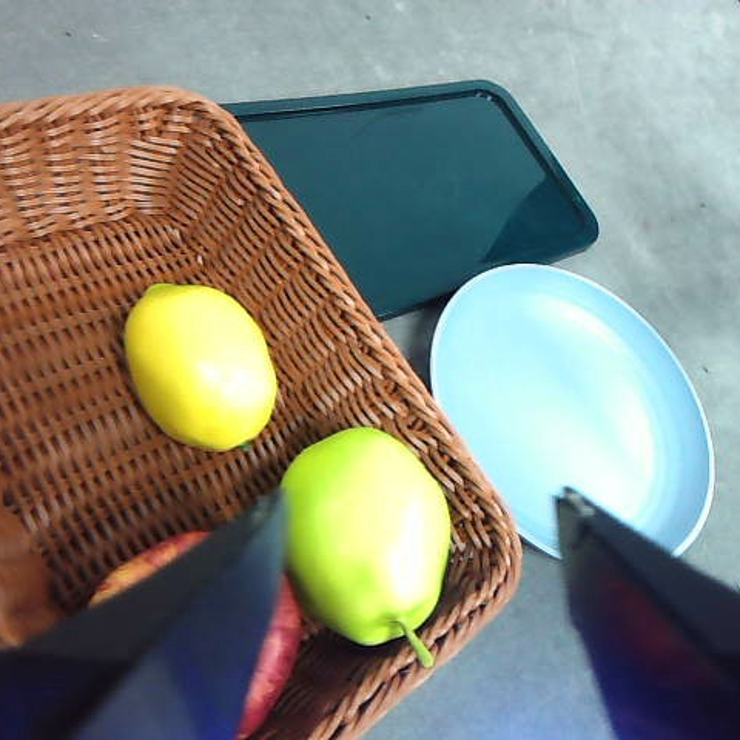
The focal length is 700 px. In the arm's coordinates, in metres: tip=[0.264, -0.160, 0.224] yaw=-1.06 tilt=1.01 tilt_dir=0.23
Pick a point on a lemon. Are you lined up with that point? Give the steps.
Lemon: pixel (199, 367)
Going straight down, the gripper lands at: (214, 709)
Error right in the image ≈ -0.036 m
Error up in the image ≈ 0.116 m
Image right, in the arm's axes = (cos(yaw), sin(yaw)) = (cos(-1.06), sin(-1.06)) = (0.489, -0.872)
Image up, in the arm's axes = (-sin(yaw), cos(yaw)) = (0.872, 0.489)
Move = error right · image right + error up · image up = -0.036 · (0.489, -0.872) + 0.116 · (0.872, 0.489) = (0.084, 0.088) m
Goal = tip + move = (0.264, -0.160) + (0.084, 0.088) = (0.348, -0.072) m
Length of the move = √(0.084² + 0.088²) = 0.122 m
Lined up (within 0.02 m)? 0.122 ≥ 0.02, so no
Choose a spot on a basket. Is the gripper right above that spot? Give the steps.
Basket: pixel (28, 170)
Going straight down, the gripper lands at: (214, 709)
Error right in the image ≈ -0.126 m
Error up in the image ≈ 0.211 m
Image right, in the arm's axes = (cos(yaw), sin(yaw)) = (cos(-1.06), sin(-1.06)) = (0.489, -0.872)
Image up, in the arm's axes = (-sin(yaw), cos(yaw)) = (0.872, 0.489)
Move = error right · image right + error up · image up = -0.126 · (0.489, -0.872) + 0.211 · (0.872, 0.489) = (0.122, 0.213) m
Goal = tip + move = (0.264, -0.160) + (0.122, 0.213) = (0.386, 0.053) m
Length of the move = √(0.122² + 0.213²) = 0.245 m
Lined up (within 0.02 m)? 0.245 ≥ 0.02, so no
